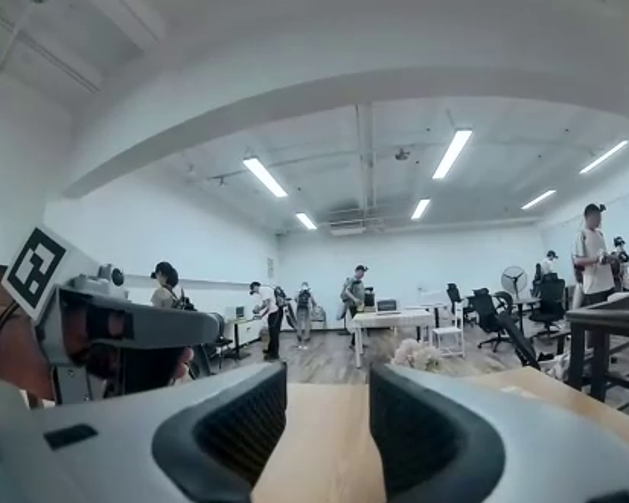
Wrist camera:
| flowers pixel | (416, 355) |
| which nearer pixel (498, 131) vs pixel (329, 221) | pixel (498, 131) |
